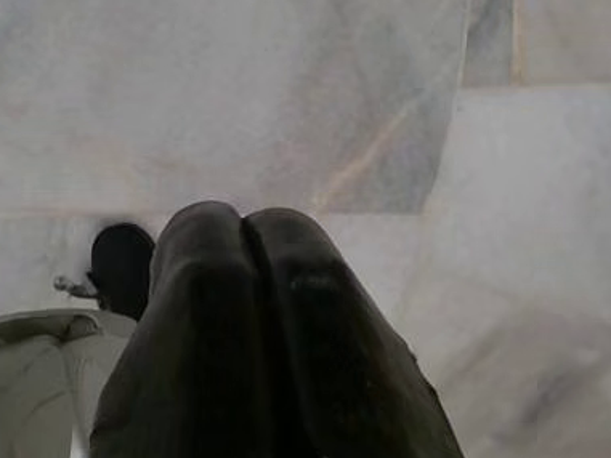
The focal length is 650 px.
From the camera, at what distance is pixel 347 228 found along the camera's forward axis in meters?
0.652

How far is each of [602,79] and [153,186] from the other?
465 millimetres

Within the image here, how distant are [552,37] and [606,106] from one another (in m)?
0.089

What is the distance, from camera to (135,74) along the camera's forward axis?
1.999ft

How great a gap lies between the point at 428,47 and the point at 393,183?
14.0 cm

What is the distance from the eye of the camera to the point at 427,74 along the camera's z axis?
0.651 metres

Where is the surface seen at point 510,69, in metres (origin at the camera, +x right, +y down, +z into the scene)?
(0.203, -0.161, 0.664)

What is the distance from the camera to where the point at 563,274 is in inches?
27.16

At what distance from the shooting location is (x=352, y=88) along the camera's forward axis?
25.26 inches

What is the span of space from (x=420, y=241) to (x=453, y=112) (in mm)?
132

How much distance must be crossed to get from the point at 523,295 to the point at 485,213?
9.2cm

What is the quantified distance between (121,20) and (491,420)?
21.52 inches

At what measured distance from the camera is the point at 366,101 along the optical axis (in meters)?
0.645

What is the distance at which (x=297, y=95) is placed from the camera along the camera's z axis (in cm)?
63.4

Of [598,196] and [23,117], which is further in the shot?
[598,196]

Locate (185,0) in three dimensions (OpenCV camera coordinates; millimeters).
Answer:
(-118, -225, 611)

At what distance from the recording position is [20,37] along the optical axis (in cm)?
59.0

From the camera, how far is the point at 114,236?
61.3 centimetres

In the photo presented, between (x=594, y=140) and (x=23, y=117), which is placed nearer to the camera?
(x=23, y=117)

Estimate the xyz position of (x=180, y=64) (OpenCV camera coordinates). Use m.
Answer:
(-0.123, -0.162, 0.615)
